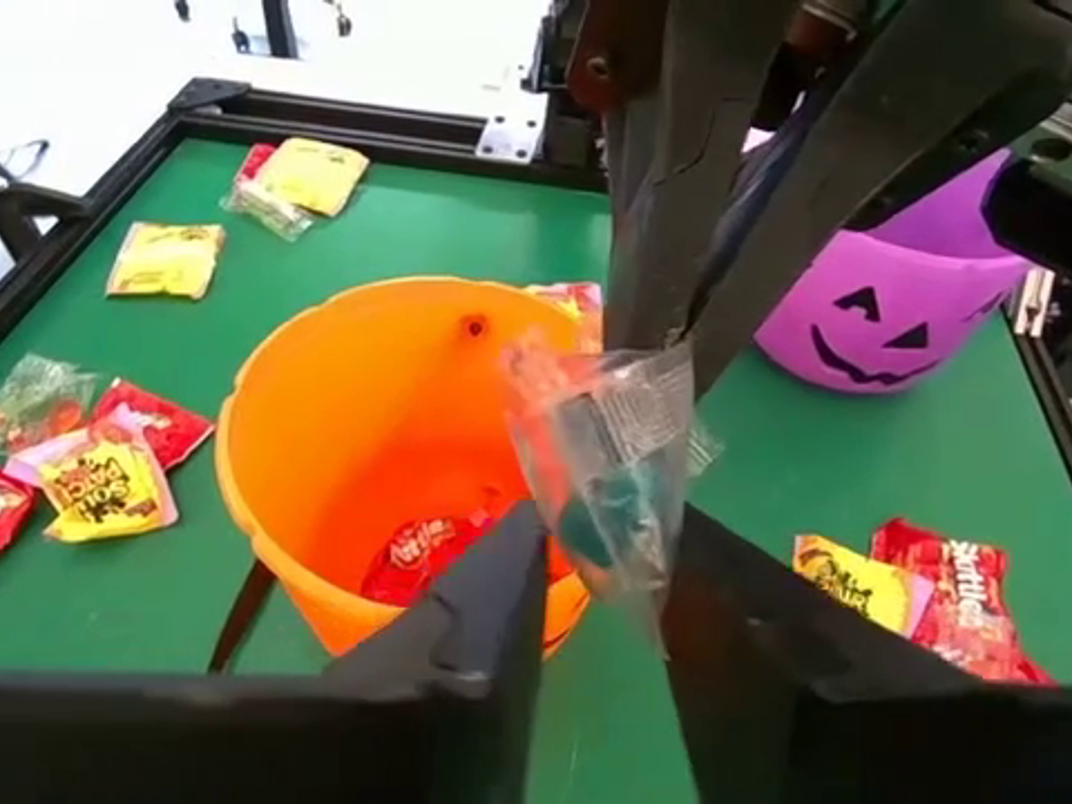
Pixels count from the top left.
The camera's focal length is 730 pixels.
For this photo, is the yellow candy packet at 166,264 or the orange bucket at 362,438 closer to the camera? orange bucket
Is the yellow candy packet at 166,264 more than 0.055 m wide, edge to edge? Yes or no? Yes
